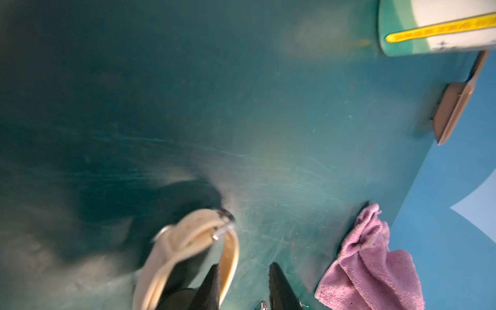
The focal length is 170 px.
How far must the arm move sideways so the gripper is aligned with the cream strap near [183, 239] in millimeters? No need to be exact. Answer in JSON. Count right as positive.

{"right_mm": -29}

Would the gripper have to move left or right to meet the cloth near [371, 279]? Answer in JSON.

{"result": "right"}

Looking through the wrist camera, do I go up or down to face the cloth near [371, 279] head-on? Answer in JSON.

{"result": "down"}

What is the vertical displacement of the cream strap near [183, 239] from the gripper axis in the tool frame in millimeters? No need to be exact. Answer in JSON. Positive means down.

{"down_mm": -22}

